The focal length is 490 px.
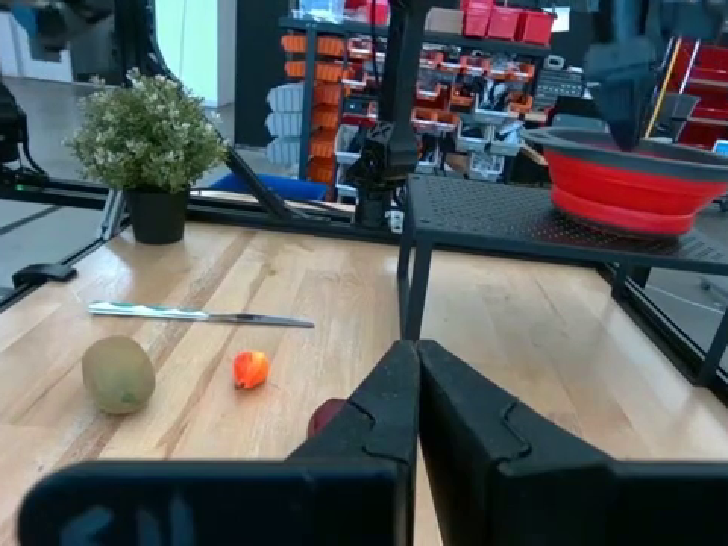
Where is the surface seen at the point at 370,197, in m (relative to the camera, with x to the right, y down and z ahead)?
(0.010, -0.116, 0.759)

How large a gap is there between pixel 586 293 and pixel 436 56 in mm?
1805

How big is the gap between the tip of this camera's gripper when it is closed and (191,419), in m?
0.321

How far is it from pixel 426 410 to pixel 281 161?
287.9 cm

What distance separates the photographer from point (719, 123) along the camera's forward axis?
4.173m

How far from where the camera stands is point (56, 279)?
550mm

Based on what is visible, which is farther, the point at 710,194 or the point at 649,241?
the point at 649,241

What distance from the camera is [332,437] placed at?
63 millimetres

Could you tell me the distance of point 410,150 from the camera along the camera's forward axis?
2.390 ft

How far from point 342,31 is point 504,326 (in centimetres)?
219.8

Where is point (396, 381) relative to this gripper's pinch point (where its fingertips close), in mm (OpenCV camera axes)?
(-5, -1, -28)

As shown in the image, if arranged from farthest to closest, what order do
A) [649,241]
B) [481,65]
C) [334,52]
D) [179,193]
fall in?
[334,52], [481,65], [179,193], [649,241]

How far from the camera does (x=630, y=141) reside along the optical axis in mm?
477

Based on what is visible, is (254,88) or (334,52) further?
(254,88)

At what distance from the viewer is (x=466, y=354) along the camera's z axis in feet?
1.673

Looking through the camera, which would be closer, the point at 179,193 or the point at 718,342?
the point at 718,342

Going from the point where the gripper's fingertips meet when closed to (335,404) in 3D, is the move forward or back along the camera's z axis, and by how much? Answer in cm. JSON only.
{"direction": "forward", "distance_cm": 24.5}

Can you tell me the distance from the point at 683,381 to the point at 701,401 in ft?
0.109

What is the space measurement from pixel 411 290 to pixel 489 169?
1898 millimetres

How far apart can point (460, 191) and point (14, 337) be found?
478 mm

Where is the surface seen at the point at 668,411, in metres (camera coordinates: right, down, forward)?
(0.286, 0.131, 0.456)

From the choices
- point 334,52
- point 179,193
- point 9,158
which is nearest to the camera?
point 179,193

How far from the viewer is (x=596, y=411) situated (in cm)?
44.4

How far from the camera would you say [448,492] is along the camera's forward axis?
77 mm

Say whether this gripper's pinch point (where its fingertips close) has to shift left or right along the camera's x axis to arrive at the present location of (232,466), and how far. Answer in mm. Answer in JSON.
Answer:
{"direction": "left", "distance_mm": 20}

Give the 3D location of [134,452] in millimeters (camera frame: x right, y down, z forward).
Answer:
(-163, 127, 344)

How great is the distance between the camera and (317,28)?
241.8cm
